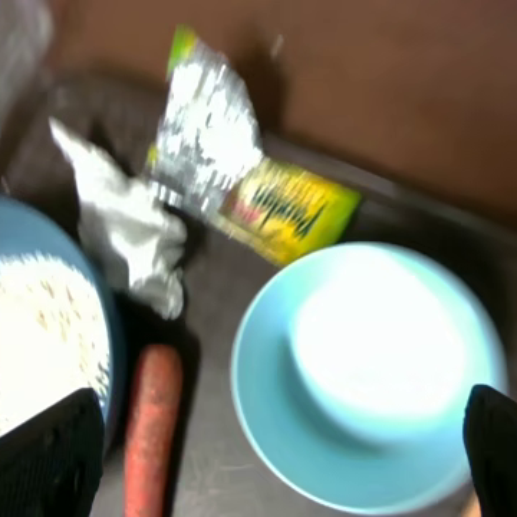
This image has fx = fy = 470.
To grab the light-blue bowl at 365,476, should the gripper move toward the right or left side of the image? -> Right.
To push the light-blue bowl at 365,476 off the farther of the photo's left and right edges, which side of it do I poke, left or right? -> Right.
